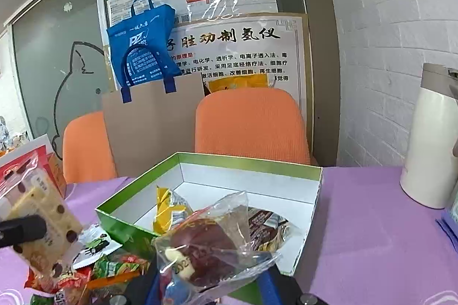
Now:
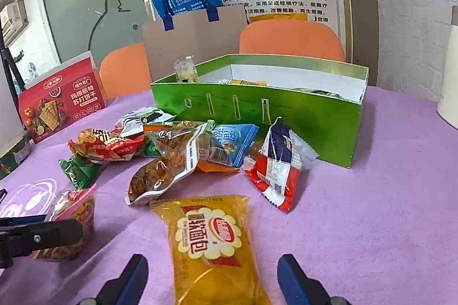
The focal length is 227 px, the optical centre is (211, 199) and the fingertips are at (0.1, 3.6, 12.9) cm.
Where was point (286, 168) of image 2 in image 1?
out of view
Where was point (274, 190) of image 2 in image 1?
out of view
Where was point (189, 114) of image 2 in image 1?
[133, 246]
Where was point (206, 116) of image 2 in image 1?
[148, 252]
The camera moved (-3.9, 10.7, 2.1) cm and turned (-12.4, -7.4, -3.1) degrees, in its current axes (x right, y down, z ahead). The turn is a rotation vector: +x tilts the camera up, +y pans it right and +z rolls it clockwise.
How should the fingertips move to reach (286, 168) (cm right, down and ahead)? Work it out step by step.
Same point in image 1: out of view, so can't triangulate
Depth ≈ 16.4 cm
Right of the camera ≈ 5.7 cm
Down from the camera ≈ -2.3 cm
From the fingertips = (right, down, depth) - fingertips = (5.7, -2.3, 16.4) - (0.1, 3.6, 12.9) = (5.6, -5.9, 3.5) cm
Would the fingertips close on that exact spot? no
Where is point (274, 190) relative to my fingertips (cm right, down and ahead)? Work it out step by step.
Same point in image 1: out of view, so can't triangulate
Depth ≈ 17.7 cm
Right of the camera ≈ 5.1 cm
Down from the camera ≈ -0.7 cm
From the fingertips = (right, down, depth) - fingertips = (5.1, -0.7, 17.7) - (0.1, 3.6, 12.9) = (5.0, -4.3, 4.8) cm
Would the fingertips close on that exact spot? no
